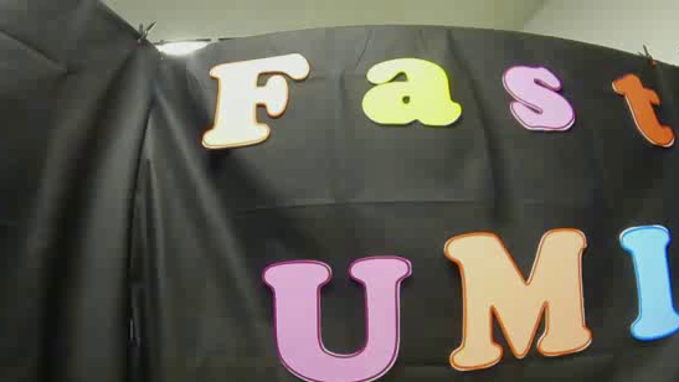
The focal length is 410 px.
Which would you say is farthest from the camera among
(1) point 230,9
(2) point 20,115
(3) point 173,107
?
(1) point 230,9

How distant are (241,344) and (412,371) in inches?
14.34

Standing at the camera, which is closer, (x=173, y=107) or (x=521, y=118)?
(x=521, y=118)

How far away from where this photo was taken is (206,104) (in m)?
1.048

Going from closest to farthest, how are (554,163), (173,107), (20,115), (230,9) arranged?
1. (20,115)
2. (554,163)
3. (173,107)
4. (230,9)

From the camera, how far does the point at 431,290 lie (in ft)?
2.528

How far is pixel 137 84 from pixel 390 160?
70.9 centimetres

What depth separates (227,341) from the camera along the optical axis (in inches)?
29.67

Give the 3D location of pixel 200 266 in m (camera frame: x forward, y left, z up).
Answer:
(0.828, 0.309, -0.185)

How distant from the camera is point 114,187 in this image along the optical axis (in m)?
0.784

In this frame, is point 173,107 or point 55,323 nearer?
point 55,323

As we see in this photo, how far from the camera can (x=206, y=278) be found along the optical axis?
2.689 ft

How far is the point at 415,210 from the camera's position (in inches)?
33.37

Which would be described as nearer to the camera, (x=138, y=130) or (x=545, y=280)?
(x=545, y=280)

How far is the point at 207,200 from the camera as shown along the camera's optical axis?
90.3 cm

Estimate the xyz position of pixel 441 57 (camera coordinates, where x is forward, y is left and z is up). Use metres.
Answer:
(1.018, -0.287, 0.423)

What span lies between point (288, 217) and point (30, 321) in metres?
0.584

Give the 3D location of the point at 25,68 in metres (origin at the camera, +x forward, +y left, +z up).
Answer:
(0.536, 0.544, 0.301)

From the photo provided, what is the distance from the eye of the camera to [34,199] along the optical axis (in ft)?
1.764

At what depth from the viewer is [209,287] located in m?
0.811

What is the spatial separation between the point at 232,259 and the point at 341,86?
572 mm

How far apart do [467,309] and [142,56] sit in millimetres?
1132

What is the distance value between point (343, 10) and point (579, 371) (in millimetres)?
1681
